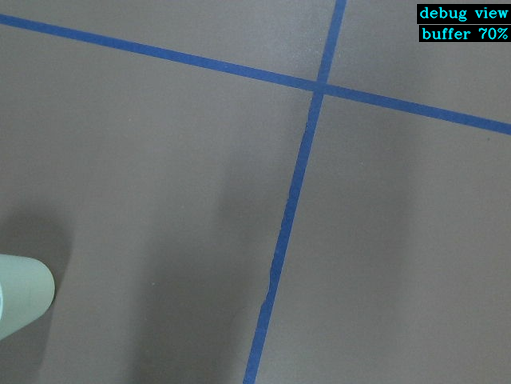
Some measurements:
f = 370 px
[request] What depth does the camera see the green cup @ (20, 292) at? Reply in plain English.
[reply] The camera is 0.278 meters from the green cup @ (20, 292).
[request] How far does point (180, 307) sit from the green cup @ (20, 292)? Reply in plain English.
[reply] I'd say 0.127 meters.
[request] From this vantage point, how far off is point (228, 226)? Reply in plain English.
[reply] Close to 0.341 meters.
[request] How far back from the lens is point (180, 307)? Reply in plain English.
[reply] Somewhere near 0.334 meters.
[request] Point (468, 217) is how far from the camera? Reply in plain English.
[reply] 0.334 meters from the camera.
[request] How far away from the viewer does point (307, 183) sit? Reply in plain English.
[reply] Roughly 0.343 meters.
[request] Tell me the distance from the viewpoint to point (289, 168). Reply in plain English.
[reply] Its depth is about 0.346 meters.
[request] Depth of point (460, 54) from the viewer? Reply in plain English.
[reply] I'd estimate 0.353 meters.
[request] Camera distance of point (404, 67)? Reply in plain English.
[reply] 0.353 meters, roughly.
